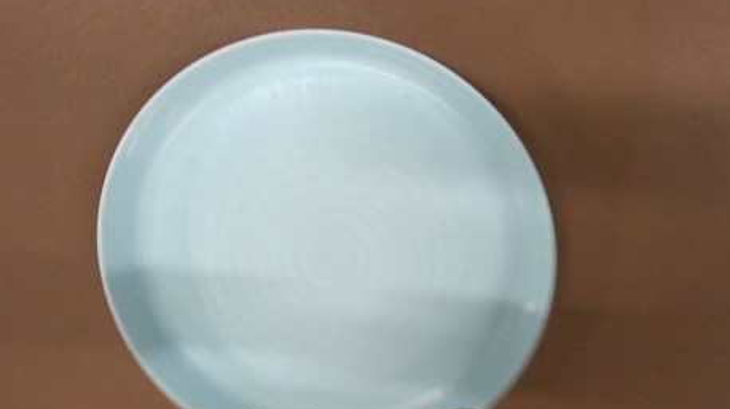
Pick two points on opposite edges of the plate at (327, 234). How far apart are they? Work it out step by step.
Physical size ≈ 18.1 cm
Edges: (97, 235), (552, 229)
Apparent size = √((552 − 97)² + (235 − 229)²) = 455 px
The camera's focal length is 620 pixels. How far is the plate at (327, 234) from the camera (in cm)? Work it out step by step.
Distance = focal length × physical size / apparent size = 620 × 18.1 / 455 = 24.7 cm
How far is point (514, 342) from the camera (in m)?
0.268
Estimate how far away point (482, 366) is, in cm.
27.5
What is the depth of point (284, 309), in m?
0.271
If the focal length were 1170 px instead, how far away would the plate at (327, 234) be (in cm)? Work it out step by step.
Distance = focal length × physical size / apparent size = 1170 × 18.1 / 455 = 46.5 cm
